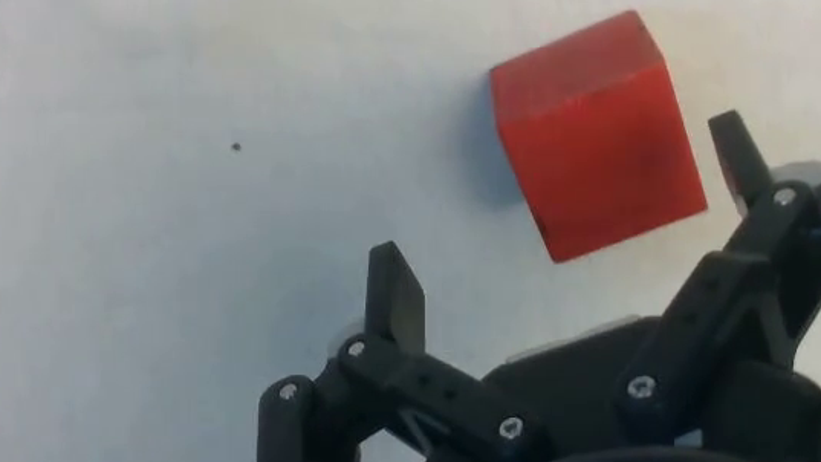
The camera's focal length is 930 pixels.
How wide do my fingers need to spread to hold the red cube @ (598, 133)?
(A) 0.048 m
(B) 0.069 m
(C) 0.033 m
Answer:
(A) 0.048 m
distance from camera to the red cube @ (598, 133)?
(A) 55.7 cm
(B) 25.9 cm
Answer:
(B) 25.9 cm
